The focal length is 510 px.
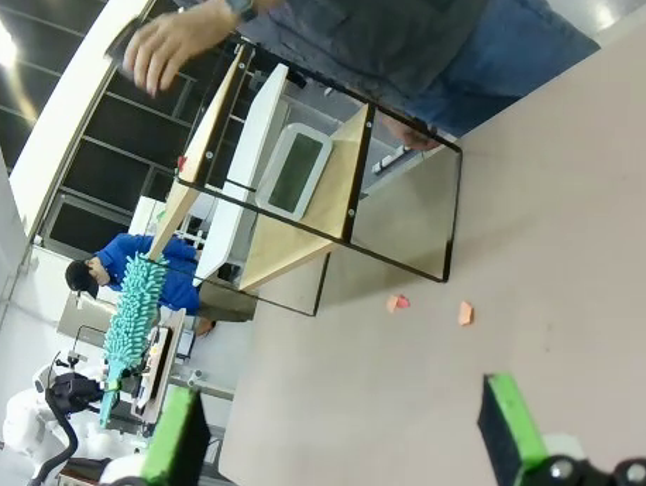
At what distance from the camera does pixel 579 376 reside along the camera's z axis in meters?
0.407

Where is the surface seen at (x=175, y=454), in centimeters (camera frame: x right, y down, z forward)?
(-3.2, 4.6, 10.1)

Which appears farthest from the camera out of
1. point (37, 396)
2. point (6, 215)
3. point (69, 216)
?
point (69, 216)

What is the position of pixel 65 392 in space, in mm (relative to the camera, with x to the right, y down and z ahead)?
(-578, 334, 1004)

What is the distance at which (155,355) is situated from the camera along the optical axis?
2.216 m

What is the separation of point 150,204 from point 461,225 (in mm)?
4274

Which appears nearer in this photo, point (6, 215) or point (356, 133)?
point (356, 133)

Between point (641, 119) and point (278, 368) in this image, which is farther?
point (278, 368)

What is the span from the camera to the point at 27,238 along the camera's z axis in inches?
187.72

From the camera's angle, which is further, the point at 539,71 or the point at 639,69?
the point at 539,71

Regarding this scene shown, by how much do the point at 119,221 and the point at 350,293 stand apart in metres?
4.594

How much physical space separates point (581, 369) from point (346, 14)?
56.1 centimetres

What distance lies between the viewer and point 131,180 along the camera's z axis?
4938mm

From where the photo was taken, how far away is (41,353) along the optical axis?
15.491 feet

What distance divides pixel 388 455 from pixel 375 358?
0.523 ft

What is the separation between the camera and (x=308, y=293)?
1.062 meters

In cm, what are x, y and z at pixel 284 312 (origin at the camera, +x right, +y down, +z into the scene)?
(-8.8, 15.9, 114.6)

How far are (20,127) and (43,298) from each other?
181.6cm

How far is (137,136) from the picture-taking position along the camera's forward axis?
4.909 meters

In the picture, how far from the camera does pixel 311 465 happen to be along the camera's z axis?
78.5 centimetres

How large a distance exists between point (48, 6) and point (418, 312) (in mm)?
5862

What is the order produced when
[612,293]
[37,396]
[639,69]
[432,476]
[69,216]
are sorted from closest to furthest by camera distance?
[612,293], [639,69], [432,476], [37,396], [69,216]

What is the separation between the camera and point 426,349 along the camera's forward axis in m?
0.628
